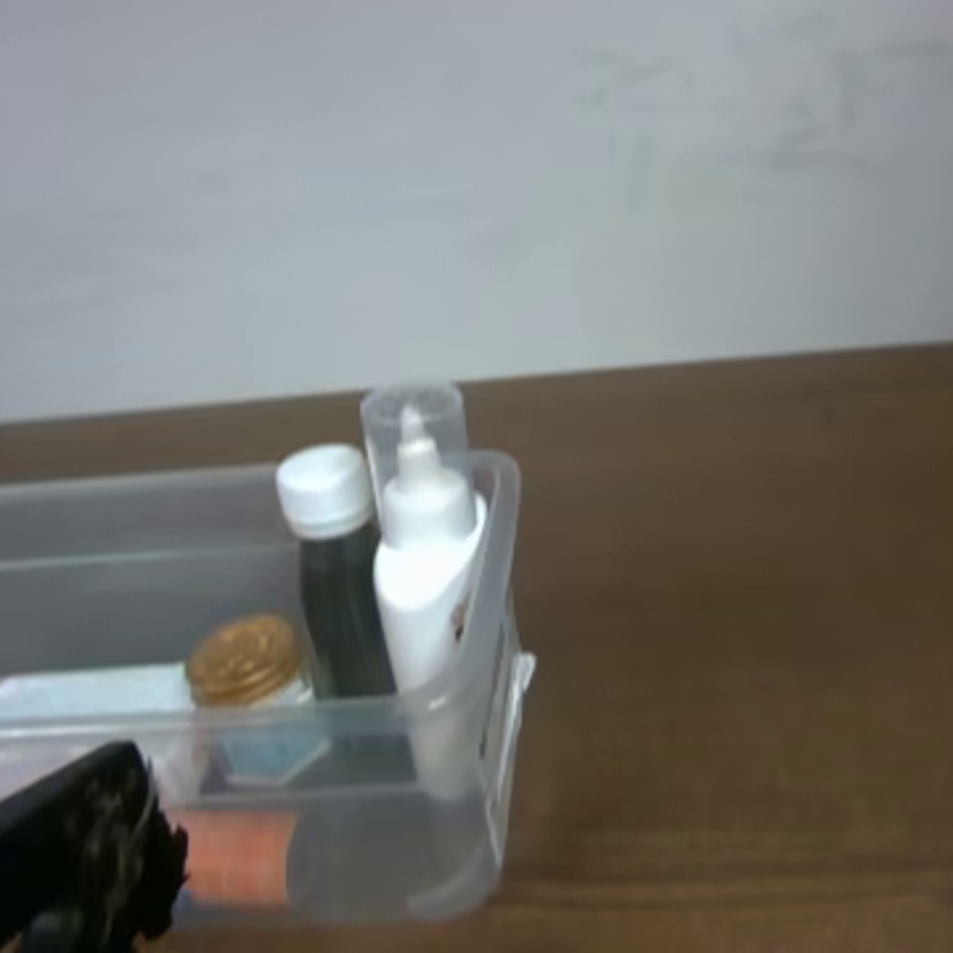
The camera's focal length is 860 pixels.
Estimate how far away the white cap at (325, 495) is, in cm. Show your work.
Physical size ≈ 3.1 cm
Edges: (314, 449), (336, 536)
Apparent size = √((336 - 314)² + (536 - 449)²) = 90 px
Depth = focal length · physical size / apparent size = 860 · 3.1 / 90 = 29.6 cm
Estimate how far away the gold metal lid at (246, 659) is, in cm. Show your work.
Physical size ≈ 3.9 cm
Edges: (189, 682), (295, 640)
Apparent size = √((295 - 189)² + (682 - 640)²) = 114 px
Depth = focal length · physical size / apparent size = 860 · 3.9 / 114 = 29.4 cm
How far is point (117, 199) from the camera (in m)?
0.585
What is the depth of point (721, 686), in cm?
34.0
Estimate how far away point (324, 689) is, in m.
0.307
